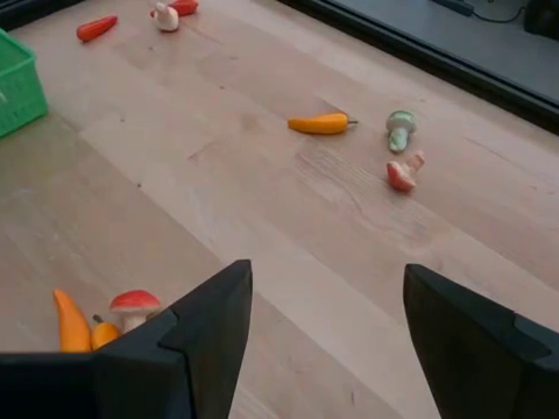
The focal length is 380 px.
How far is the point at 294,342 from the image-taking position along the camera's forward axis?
9.47 inches

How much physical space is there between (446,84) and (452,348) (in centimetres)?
37.8

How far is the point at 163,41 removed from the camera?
0.437 meters

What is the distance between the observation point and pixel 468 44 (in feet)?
6.223

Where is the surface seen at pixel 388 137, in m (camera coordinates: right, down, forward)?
(0.101, -0.066, 0.345)

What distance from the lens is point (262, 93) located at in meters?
0.383

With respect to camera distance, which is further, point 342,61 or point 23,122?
point 342,61

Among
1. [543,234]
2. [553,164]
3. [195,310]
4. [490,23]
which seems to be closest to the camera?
[195,310]

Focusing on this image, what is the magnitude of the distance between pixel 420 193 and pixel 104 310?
0.828 feet

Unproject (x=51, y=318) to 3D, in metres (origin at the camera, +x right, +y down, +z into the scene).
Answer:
(-0.150, 0.072, 0.254)

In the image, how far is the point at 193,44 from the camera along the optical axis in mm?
434

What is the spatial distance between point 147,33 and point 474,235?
41.4 cm

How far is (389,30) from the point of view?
0.417 m

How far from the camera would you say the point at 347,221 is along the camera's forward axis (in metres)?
0.293

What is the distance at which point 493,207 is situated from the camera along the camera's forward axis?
11.72 inches

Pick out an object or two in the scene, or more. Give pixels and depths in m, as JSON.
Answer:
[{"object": "orange pepper", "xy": [319, 123], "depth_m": 0.340}]

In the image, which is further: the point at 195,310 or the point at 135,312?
the point at 135,312

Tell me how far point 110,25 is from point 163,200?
0.901 ft
